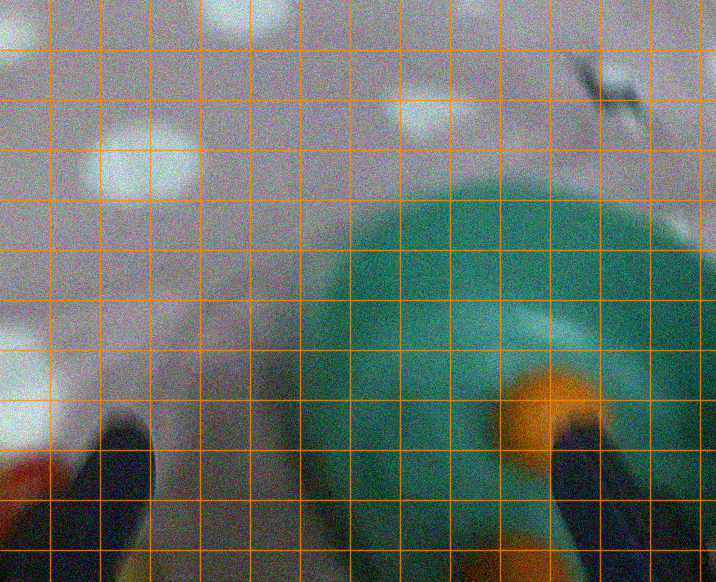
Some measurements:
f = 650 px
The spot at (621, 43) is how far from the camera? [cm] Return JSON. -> {"value_cm": 53.2}
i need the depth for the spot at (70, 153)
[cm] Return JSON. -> {"value_cm": 35.9}
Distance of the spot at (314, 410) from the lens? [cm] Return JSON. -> {"value_cm": 19.8}
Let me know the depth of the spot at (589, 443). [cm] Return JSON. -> {"value_cm": 10.3}
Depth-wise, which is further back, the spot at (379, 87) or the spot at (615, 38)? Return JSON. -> {"value": "spot at (615, 38)"}
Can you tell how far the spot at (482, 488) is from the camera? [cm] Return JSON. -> {"value_cm": 26.6}
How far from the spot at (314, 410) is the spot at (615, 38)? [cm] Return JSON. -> {"value_cm": 49.4}
